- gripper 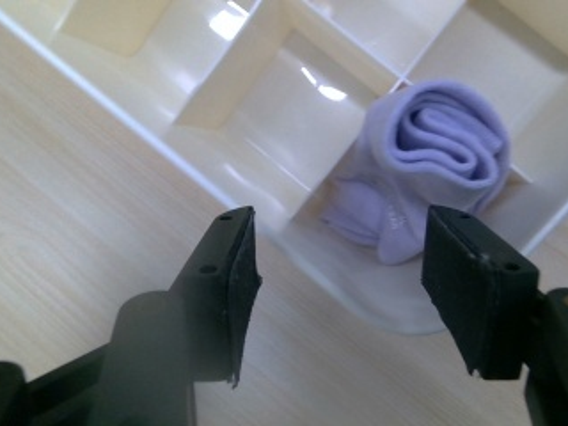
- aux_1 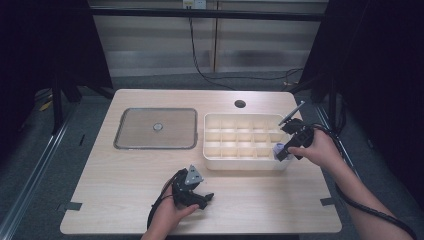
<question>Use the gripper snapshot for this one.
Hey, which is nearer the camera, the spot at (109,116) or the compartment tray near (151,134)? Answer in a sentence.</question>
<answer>In the comparison between the spot at (109,116) and the compartment tray near (151,134), the closer to the camera is the compartment tray near (151,134).</answer>
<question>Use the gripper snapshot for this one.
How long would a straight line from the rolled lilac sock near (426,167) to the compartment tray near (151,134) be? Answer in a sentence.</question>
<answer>Measured point to point, the rolled lilac sock near (426,167) and the compartment tray near (151,134) are 84 mm apart.</answer>
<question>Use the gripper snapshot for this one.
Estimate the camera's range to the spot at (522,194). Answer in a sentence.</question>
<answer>Relative to the camera, the spot at (522,194) sits at a depth of 129 mm.</answer>
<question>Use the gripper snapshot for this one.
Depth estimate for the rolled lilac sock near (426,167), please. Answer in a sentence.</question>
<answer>The camera sees the rolled lilac sock near (426,167) at a depth of 116 mm.</answer>
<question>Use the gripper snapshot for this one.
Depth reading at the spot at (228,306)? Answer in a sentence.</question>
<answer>The spot at (228,306) is at a depth of 73 mm.</answer>
